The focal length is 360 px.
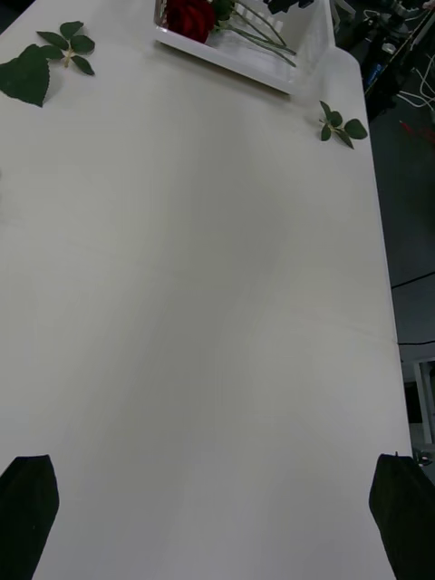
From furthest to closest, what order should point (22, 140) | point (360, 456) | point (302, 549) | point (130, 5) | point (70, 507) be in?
point (130, 5), point (22, 140), point (360, 456), point (302, 549), point (70, 507)

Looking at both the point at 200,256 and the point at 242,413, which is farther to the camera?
the point at 200,256

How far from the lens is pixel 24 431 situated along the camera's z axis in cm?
33.4

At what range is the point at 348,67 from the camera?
0.943 metres

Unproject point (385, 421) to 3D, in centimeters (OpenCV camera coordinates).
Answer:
(22.3, 17.3, 46.3)

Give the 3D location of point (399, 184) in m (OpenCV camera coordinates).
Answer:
(1.114, -0.643, 2.139)

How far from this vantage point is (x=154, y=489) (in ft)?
1.132

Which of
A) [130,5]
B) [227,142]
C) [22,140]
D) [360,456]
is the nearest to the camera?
[360,456]

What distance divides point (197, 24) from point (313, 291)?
0.577m

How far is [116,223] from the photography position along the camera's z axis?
47.6 cm

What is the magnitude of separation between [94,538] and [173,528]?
0.234 ft

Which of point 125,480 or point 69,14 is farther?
point 69,14

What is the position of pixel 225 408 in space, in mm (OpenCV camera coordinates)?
(11, 135, 405)

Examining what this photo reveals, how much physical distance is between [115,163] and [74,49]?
269 millimetres

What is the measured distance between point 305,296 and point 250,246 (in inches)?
4.31

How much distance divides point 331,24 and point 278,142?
303 millimetres

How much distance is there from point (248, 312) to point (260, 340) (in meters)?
0.041

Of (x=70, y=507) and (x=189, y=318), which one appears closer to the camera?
(x=70, y=507)

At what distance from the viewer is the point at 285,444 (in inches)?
16.01

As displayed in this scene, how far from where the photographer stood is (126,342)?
1.330 feet

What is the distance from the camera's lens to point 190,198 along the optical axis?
541mm

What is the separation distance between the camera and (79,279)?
42.3 centimetres

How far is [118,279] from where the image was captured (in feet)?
1.440
